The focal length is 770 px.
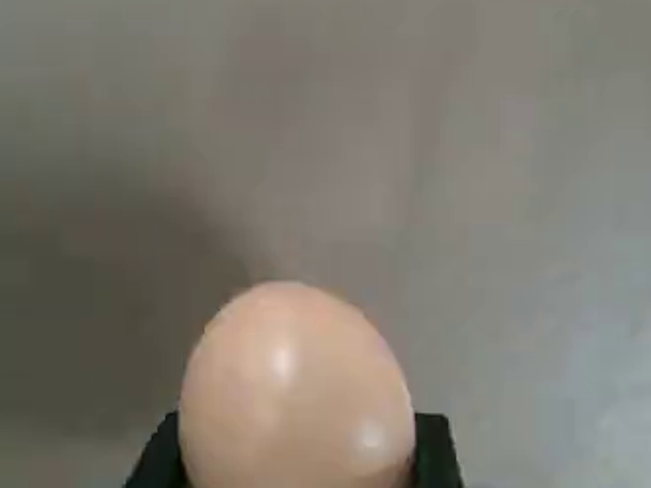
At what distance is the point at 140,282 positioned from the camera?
0.158 meters

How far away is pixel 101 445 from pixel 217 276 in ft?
0.138

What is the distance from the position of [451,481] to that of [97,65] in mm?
102

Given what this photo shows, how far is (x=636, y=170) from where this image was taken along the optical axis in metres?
0.179

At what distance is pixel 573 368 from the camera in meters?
0.182

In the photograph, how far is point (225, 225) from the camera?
16.0cm

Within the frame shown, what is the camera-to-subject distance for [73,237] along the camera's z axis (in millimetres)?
154

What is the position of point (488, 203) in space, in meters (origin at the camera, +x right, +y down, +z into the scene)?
(0.037, -0.009, 0.171)

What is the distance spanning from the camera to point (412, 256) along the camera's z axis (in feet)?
0.554

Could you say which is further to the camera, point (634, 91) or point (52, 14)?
point (634, 91)

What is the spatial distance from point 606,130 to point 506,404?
0.068m

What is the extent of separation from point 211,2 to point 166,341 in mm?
70

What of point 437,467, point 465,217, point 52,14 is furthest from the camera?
point 465,217

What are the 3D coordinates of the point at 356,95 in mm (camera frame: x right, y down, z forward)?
(7, -32, 162)

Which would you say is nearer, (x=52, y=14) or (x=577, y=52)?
(x=52, y=14)

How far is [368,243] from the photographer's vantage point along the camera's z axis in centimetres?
16.6

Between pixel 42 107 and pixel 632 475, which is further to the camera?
pixel 632 475

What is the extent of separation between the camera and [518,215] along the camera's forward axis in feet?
0.569

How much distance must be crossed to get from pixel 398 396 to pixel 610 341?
0.245 ft

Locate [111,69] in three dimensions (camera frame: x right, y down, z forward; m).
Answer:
(-0.043, -0.035, 0.152)

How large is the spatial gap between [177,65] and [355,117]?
0.038 m

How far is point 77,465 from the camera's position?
160mm

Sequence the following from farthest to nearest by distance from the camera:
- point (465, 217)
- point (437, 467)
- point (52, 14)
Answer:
point (465, 217) > point (52, 14) > point (437, 467)
